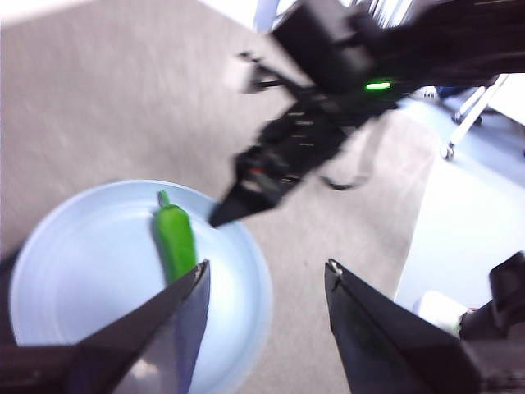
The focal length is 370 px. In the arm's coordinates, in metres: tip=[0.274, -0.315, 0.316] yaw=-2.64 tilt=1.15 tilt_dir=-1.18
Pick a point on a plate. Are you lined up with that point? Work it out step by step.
Plate: pixel (75, 272)
Spot straight below the gripper: below the picture
Gap right in the picture ≈ -0.116 m
Gap up in the picture ≈ 0.101 m
Picture right, in the arm's axes = (cos(yaw), sin(yaw)) = (cos(-2.64), sin(-2.64)) = (-0.877, -0.481)
Picture up, in the arm's axes = (-sin(yaw), cos(yaw)) = (0.481, -0.877)
Move = gap right * picture right + gap up * picture up = -0.116 * (-0.877, -0.481) + 0.101 * (0.481, -0.877) = (0.150, -0.033) m
Target = tip + move = (0.274, -0.315) + (0.150, -0.033) = (0.424, -0.348) m
Length of the move = sqrt(0.150^2 + (-0.033)^2) = 0.154 m
Lined up (within 0.02 m)? 0.154 >= 0.02, so no
